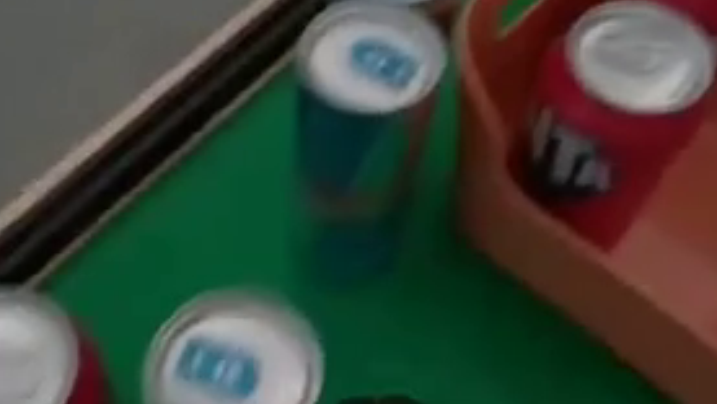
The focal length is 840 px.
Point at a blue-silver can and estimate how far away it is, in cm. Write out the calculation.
Pixel: (368, 50)
Opposite edges: (299, 126), (419, 157)
Span in pixels = sqrt((419 - 299)^2 + (157 - 126)^2) = 124 px
Actual span: about 4.8 cm
Distance = focal length * actual span / span in pixels = 840 * 4.8 / 124 = 32.5 cm
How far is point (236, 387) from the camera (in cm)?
24.7
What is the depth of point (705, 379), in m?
0.34
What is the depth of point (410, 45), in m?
0.30
